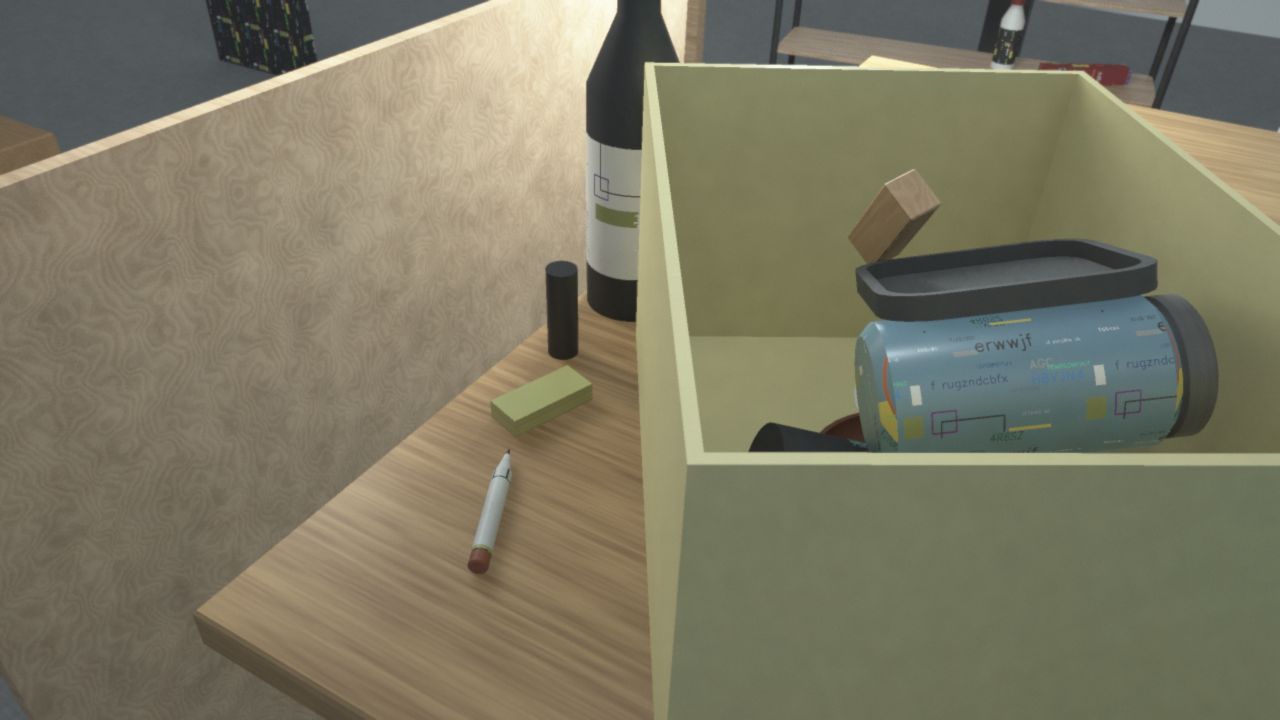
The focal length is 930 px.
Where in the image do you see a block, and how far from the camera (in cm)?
[894,217], 50.9 cm

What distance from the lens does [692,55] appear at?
2.22 m

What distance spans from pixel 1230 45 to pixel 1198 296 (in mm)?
4286

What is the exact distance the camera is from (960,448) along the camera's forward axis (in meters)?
0.42

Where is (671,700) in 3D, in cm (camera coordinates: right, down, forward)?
(1.3, 13.6, 37.2)

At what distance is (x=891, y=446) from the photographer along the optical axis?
0.42 m

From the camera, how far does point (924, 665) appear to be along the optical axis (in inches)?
14.31

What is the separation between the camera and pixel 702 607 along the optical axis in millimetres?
340

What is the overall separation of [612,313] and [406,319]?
0.42 metres

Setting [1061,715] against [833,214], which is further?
[833,214]

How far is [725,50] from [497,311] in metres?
2.73

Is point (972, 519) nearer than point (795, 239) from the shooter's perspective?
Yes

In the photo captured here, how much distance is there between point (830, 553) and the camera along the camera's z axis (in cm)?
32.5

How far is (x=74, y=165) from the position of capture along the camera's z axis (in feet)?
2.29

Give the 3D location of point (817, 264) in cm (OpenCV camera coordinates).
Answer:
(13.6, -7.3, 71.2)

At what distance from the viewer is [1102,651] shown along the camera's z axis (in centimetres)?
36.2

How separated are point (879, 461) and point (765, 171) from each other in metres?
0.40

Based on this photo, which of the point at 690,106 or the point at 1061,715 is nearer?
the point at 1061,715
